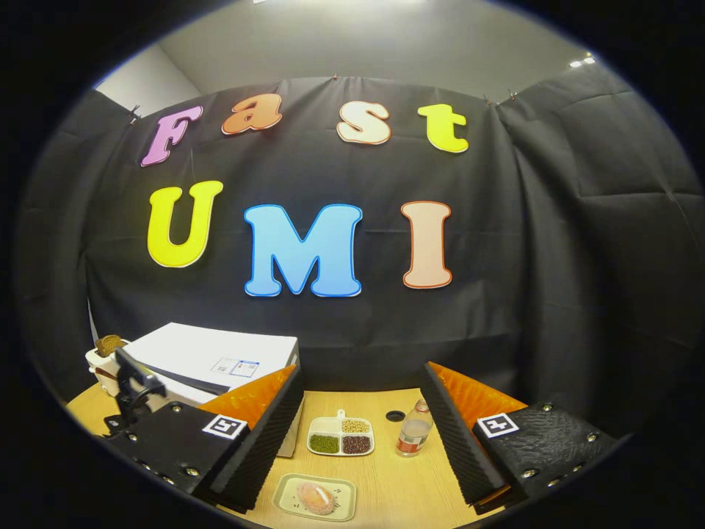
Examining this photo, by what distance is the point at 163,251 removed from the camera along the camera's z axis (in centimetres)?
58.2

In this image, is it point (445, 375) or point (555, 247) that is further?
point (555, 247)

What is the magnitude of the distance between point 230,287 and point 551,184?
1078mm

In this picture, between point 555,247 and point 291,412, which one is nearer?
point 291,412

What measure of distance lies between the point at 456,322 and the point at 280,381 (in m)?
0.641

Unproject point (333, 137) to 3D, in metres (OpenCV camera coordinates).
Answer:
(-0.066, -0.460, 0.642)

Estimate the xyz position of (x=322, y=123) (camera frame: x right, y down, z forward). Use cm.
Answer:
(-10.4, -52.8, 64.0)

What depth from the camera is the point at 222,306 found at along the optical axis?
613 mm

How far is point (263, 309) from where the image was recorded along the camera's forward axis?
623 mm

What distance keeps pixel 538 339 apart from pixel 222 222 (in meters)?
1.062

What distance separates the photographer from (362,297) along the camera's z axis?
64.1 cm

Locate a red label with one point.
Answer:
(407,446)

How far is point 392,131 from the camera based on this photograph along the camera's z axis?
0.659 metres

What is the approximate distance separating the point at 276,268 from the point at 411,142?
2.047 ft

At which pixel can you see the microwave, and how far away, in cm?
[214,356], 39.6 cm

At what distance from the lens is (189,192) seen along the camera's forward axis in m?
0.592

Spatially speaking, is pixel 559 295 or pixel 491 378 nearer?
pixel 559 295

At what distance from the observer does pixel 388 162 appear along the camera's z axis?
0.653 metres

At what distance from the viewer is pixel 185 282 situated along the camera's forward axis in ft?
1.965

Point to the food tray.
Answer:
[316, 497]
